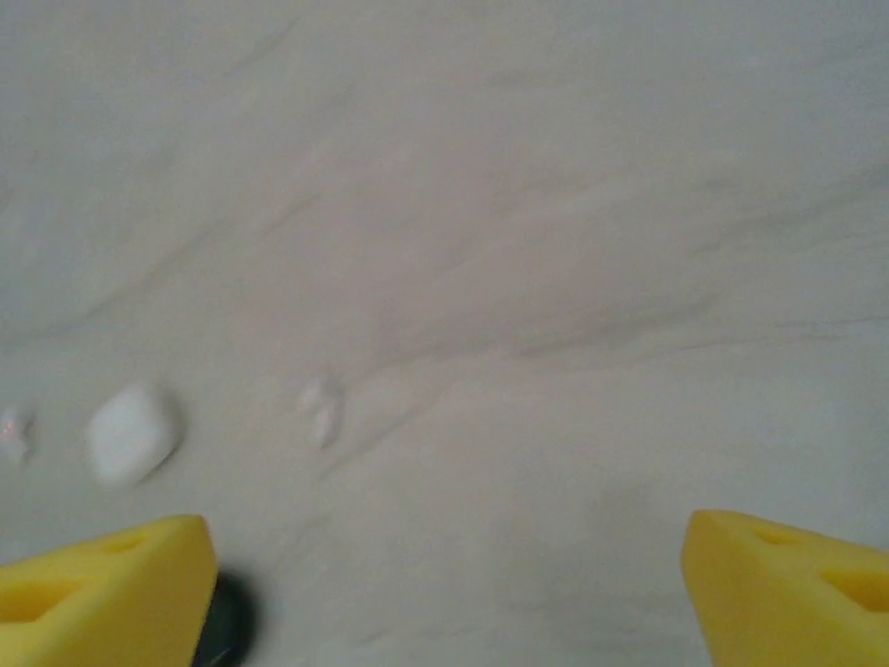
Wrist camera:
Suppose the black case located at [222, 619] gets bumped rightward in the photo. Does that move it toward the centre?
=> yes
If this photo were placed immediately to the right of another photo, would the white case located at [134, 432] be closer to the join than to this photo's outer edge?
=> yes
